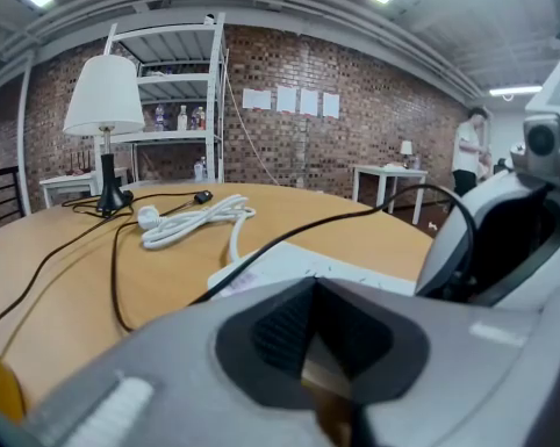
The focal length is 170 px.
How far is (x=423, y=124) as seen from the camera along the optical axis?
1881mm

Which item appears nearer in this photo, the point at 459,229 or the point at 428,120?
the point at 459,229

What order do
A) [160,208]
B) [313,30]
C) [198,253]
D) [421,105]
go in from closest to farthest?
[198,253] → [160,208] → [313,30] → [421,105]

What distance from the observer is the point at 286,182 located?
1832mm

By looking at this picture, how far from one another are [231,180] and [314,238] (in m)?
1.62

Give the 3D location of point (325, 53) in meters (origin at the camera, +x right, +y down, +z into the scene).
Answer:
(0.447, -1.845, 1.323)

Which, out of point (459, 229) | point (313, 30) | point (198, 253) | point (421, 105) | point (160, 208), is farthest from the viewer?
point (421, 105)

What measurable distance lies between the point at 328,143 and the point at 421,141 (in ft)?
5.61

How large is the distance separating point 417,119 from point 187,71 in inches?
120.06

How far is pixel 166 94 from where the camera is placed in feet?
3.68

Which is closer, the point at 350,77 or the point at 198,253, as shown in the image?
the point at 198,253

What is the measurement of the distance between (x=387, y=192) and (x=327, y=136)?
3.916 ft

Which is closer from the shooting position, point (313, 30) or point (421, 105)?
point (313, 30)

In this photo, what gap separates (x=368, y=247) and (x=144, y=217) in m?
0.33

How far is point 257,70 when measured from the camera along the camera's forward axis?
1314 mm

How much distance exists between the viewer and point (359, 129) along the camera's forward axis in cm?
174.9

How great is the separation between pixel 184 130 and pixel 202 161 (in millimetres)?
332

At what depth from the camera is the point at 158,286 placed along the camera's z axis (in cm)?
15.1

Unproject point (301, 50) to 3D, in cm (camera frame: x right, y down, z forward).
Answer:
(16.3, -179.2, 128.0)

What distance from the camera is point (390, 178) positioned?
2035mm

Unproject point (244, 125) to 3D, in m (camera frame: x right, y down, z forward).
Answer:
(-0.368, -0.929, 1.527)

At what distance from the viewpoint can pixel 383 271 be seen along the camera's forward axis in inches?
6.50

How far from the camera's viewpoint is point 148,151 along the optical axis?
4.603 ft
